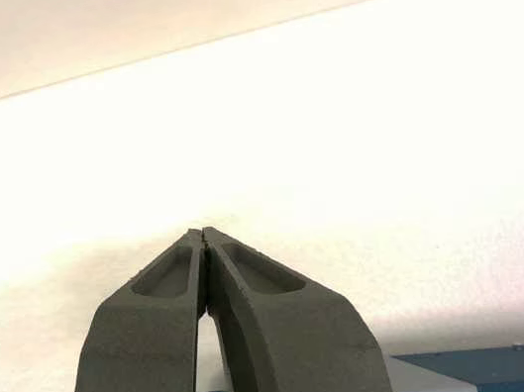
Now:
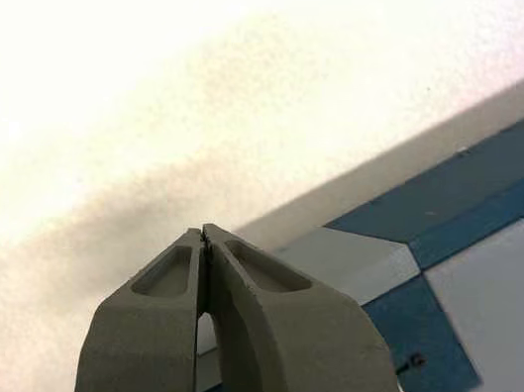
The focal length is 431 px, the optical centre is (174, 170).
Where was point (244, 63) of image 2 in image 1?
[294, 213]
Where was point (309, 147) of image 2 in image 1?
[340, 284]
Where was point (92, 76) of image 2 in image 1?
[179, 209]
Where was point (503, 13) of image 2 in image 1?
[491, 197]
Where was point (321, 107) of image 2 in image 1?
[351, 254]
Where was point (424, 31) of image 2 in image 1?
[431, 204]
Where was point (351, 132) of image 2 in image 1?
[373, 276]
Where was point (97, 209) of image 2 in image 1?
hidden
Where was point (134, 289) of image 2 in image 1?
on the gripper
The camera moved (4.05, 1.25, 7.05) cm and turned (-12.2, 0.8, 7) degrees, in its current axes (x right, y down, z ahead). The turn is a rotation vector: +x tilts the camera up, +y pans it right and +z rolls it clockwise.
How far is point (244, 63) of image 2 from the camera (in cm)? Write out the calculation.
Match in image 1: (294, 213)
Lens distortion: small
Without the rotation = (294, 213) rotated by (12.2, -0.8, -7) degrees = (287, 106)
Shift in x = 287 − 244 = 43 px
Pixels from centre = 287 − 174 = 113 px
Depth = (focal length × move right − pixels from centre × move ahead) ÷ shift = (431 × 4.05 − 113 × 7.05) ÷ 43 = (1745.55 − 796.65) ÷ 43 = 948.9 ÷ 43 = 22.1 cm
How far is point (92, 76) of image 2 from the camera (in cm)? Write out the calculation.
Match in image 1: (179, 209)
Lens distortion: small
Without the rotation = (179, 209) rotated by (12.2, -0.8, -7) degrees = (172, 117)
Shift in x = 172 − 92 = 80 px
Pixels from centre = 172 − 174 = -2 px
Depth = (focal length × move right − pixels from centre × move ahead) ÷ shift = (431 × 4.05 − (-2) × 7.05) ÷ 80 = (1745.55 − (-14.1)) ÷ 80 = 1759.65 ÷ 80 = 22.0 cm
